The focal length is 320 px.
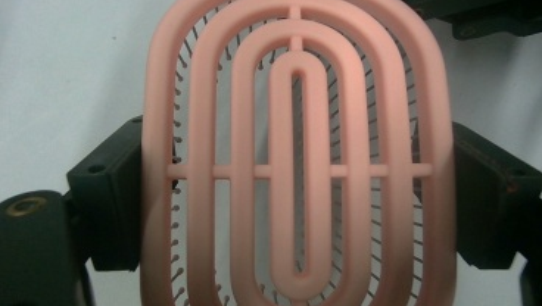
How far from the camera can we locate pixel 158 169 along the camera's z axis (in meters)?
0.07

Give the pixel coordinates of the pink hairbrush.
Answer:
(296,159)

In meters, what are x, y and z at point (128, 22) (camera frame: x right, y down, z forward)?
(-0.064, -0.059, 0.145)

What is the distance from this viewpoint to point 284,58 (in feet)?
0.24

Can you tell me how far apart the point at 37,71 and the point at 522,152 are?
221 millimetres

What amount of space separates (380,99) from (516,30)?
76mm

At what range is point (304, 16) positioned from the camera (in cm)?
8.0

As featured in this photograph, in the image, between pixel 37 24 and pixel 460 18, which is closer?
pixel 460 18

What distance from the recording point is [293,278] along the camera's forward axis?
0.230 feet

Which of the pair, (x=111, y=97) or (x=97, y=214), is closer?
(x=97, y=214)

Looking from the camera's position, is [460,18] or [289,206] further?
[460,18]

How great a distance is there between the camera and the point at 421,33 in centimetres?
7.5

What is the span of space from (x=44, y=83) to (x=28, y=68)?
10mm

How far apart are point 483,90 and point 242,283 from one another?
0.13 metres

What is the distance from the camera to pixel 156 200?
0.236ft

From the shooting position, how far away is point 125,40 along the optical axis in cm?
14.5

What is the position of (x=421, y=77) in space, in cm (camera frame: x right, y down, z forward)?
(3.6, -1.8, 7.5)

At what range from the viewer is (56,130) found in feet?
0.48
